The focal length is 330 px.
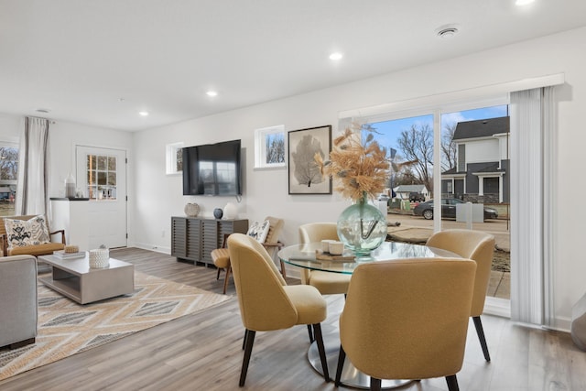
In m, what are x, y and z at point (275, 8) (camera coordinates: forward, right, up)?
(2.38, -0.13, 1.35)

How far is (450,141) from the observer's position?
11.2 ft

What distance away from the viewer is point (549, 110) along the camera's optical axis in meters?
2.77

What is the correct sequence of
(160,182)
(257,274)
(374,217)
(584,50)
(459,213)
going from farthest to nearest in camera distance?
1. (160,182)
2. (459,213)
3. (584,50)
4. (374,217)
5. (257,274)

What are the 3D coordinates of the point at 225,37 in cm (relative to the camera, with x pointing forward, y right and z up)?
(281, -57, 135)

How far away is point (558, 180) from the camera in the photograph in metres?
2.77

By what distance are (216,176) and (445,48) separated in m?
3.64

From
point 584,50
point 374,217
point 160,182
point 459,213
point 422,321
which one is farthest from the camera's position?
point 160,182

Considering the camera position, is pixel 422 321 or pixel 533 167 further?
pixel 533 167

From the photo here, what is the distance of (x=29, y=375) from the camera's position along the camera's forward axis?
208 cm

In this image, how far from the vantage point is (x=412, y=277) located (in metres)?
1.34

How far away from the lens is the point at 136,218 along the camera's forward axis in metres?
7.04

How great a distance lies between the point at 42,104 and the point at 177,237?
2799 millimetres

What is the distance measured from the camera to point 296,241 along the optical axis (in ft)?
14.6

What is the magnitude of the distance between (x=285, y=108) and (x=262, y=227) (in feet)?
5.52

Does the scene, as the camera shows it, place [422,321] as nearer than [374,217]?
Yes

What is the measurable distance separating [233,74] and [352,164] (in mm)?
2143

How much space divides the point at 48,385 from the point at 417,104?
12.4 ft

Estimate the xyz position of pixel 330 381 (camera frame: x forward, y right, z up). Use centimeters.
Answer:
(200, 23, -113)

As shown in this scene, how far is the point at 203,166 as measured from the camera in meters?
5.51

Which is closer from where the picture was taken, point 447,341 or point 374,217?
point 447,341

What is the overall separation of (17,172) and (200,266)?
3488 mm

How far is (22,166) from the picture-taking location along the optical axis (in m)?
5.46
